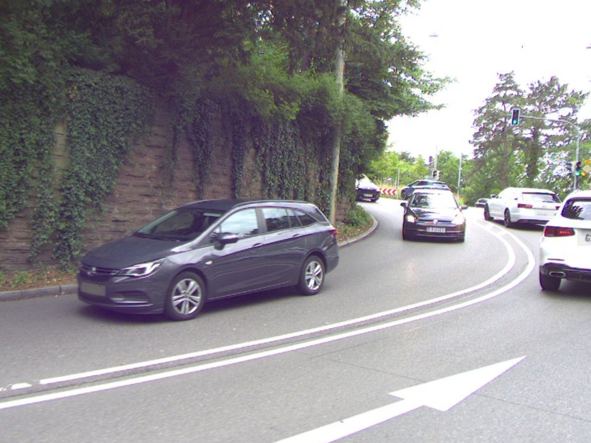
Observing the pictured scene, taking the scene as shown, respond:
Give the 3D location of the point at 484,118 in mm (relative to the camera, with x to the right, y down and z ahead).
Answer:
(22500, -12092, 72764)

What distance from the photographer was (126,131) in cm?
1062

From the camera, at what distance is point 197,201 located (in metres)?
12.0

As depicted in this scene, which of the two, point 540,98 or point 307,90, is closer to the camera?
point 307,90

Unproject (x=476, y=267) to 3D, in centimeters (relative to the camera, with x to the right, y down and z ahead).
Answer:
(356, 87, 1219)

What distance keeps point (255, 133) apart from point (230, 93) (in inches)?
50.0

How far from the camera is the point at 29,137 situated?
904cm

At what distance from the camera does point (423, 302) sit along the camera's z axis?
8.56 metres

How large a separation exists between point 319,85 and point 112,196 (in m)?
7.04

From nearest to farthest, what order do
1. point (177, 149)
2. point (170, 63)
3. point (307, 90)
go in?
point (177, 149), point (170, 63), point (307, 90)

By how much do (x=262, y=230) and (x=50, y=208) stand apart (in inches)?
153

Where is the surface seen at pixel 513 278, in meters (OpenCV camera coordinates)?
(3.79, 0.94, 10.93)

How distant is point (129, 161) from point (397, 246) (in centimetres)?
770

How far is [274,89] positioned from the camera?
1396 cm

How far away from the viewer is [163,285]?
715cm

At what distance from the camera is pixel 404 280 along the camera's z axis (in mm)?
10265

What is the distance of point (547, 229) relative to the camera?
30.3ft

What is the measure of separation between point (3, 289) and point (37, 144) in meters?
2.46

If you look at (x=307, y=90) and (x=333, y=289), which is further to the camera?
(x=307, y=90)

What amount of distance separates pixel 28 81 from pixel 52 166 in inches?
57.0

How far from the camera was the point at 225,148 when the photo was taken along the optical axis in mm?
12809

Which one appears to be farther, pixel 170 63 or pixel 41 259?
pixel 170 63

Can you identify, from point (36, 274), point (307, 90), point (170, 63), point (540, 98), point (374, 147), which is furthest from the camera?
point (540, 98)
